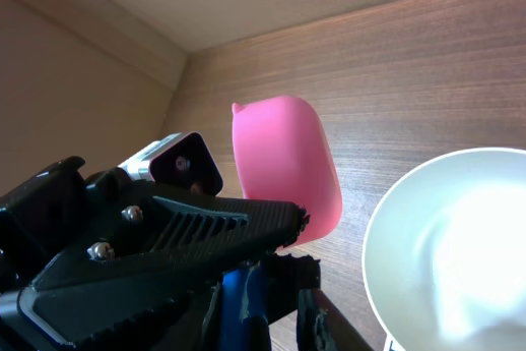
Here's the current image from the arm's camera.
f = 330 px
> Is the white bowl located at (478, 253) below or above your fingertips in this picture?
The white bowl located at (478, 253) appears above the fingertips in the picture.
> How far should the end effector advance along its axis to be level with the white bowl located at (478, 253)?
16.2 cm forward.
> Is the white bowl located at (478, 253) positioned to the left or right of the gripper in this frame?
Hmm, right.
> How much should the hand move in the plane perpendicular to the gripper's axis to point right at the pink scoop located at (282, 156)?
Just 0.7 cm to the right and 2.6 cm up.
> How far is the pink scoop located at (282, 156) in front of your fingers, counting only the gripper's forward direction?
Something like 5.2 cm.
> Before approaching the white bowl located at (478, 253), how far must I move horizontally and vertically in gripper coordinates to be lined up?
To line the gripper up with the white bowl located at (478, 253) in its own frame, it should move 18.5 cm to the right and 10.3 cm down.
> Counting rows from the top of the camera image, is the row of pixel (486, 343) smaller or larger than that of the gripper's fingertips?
The row number is larger for pixel (486, 343).
